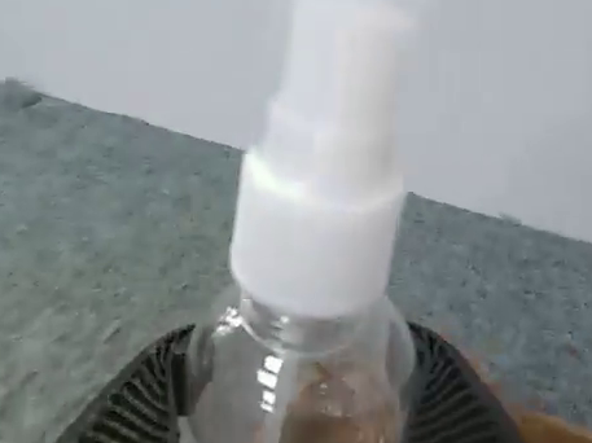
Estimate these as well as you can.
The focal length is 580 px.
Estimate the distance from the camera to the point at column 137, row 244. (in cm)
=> Maybe 43.9 centimeters.
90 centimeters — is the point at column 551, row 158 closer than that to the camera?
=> Yep.
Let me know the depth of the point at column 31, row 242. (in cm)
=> It's roughly 43.8 centimeters from the lens.
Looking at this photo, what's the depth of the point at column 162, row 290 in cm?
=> About 41.0 centimeters from the camera.
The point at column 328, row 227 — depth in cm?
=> 9.9 centimeters or so.
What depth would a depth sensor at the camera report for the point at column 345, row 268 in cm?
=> I'd say 10.2 centimeters.
